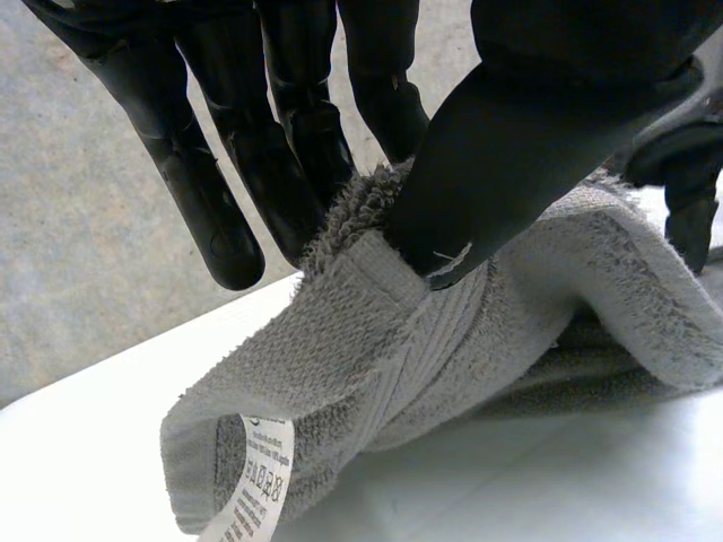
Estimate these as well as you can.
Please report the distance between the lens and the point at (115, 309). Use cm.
Maybe 67.3cm.
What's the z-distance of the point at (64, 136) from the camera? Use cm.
Around 59.6cm.
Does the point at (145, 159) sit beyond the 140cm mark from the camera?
no
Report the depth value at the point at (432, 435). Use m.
Estimated at 0.335m.
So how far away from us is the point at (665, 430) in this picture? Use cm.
28.8cm from the camera.
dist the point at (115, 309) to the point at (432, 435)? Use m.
Somewhere around 0.551m.
